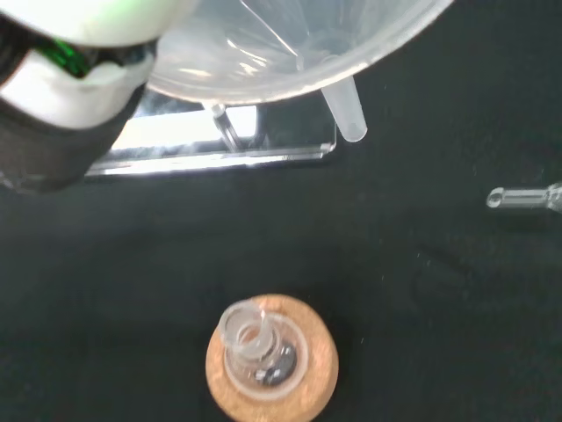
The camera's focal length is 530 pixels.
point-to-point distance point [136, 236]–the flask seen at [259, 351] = 175 millimetres
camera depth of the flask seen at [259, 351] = 283 millimetres
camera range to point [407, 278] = 360 millimetres
